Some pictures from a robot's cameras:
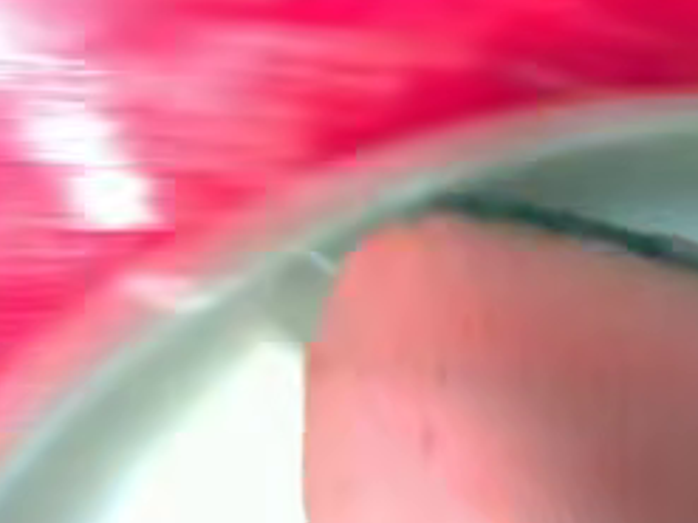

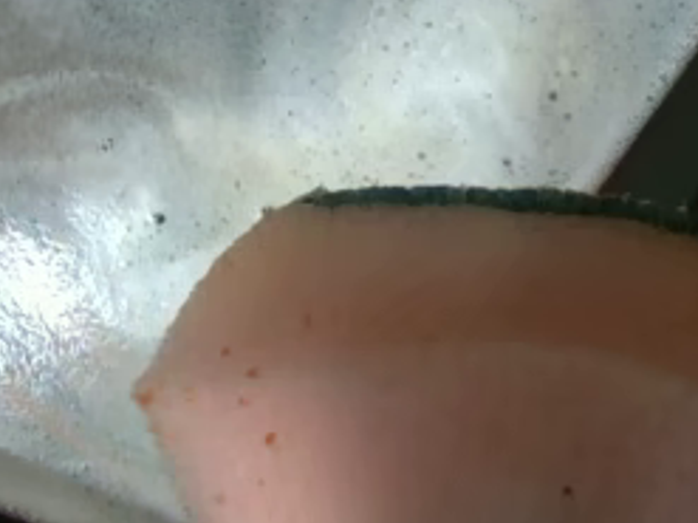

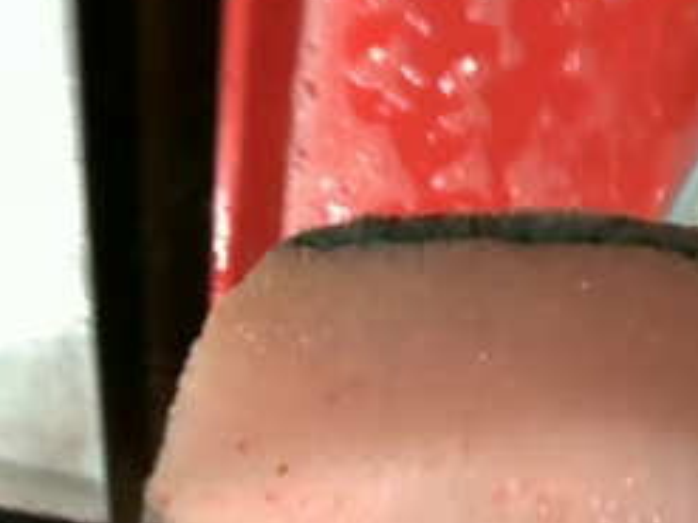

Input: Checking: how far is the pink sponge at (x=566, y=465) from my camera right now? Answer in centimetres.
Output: 6.8cm
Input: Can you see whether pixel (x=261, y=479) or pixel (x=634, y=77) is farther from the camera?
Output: pixel (x=634, y=77)
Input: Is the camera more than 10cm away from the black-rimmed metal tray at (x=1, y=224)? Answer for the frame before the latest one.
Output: yes
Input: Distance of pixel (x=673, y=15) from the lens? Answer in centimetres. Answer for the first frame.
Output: 9.4cm
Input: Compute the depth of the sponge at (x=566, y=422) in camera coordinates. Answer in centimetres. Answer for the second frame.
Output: 7.0cm
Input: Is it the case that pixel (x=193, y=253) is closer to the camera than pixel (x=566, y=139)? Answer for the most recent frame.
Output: no
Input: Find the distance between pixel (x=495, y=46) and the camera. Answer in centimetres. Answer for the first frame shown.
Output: 9.5cm
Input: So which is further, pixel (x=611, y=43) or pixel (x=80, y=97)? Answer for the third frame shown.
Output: pixel (x=80, y=97)
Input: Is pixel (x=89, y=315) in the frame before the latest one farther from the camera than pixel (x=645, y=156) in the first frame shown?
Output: yes
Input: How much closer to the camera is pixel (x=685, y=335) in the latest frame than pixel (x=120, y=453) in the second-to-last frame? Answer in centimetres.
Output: 19.3cm
